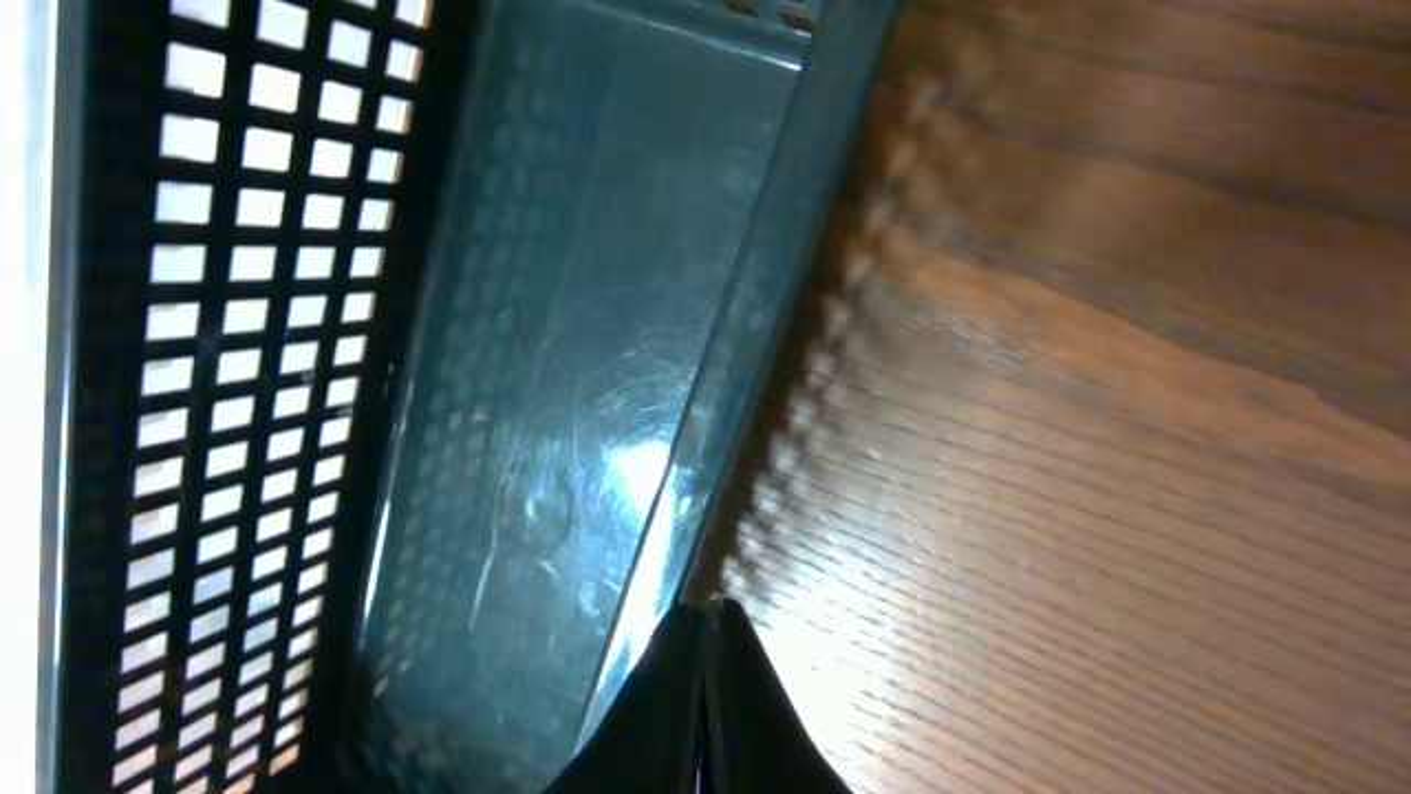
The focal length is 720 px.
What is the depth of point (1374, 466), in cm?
13.5
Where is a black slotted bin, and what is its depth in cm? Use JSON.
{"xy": [453, 212], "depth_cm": 19.3}
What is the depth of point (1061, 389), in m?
0.152
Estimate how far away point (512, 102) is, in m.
0.179
